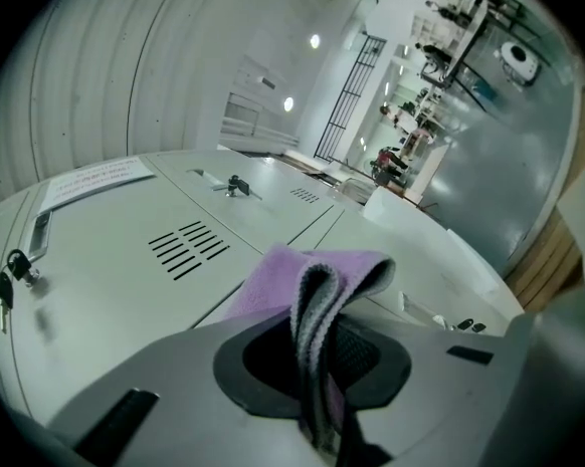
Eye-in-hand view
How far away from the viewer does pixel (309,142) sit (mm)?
about 5456 millimeters
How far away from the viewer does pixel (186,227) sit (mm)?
about 158 millimeters
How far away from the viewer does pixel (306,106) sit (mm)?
about 4834 millimeters
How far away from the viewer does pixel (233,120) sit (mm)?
about 3368 millimeters
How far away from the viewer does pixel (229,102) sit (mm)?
about 2978 millimeters
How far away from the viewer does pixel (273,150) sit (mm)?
about 5004 millimeters
